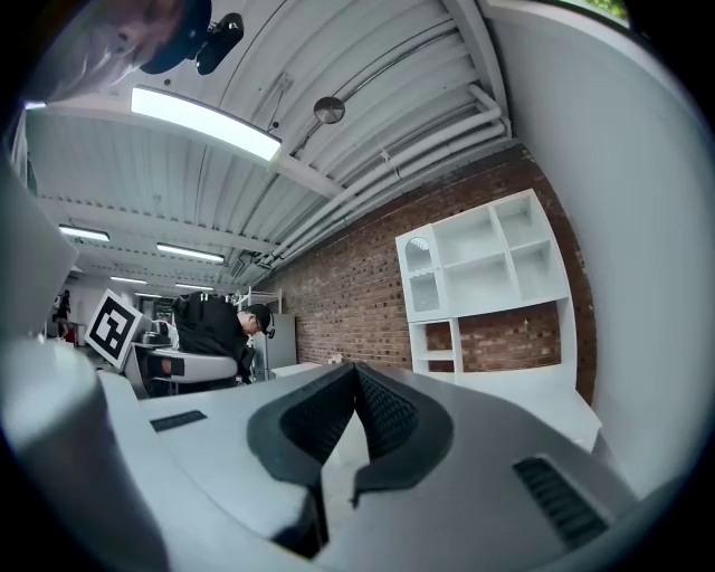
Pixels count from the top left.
- Work out whether the spot at pixel <494, 212> or the spot at pixel <247, 203> is the more distant one. Reply in plain English.
- It would be the spot at pixel <247, 203>.
- If you measured from the camera, would the spot at pixel <423, 208> or the spot at pixel <371, 307> be closer? Reply in plain English.
- The spot at pixel <423, 208> is nearer.
- So how far away from us is the spot at pixel <412, 293> in this picture? Reply in plain English.
- Roughly 1.13 meters.
- Is the spot at pixel <320, 196> more remote from the camera than the spot at pixel <439, 263>?
- Yep
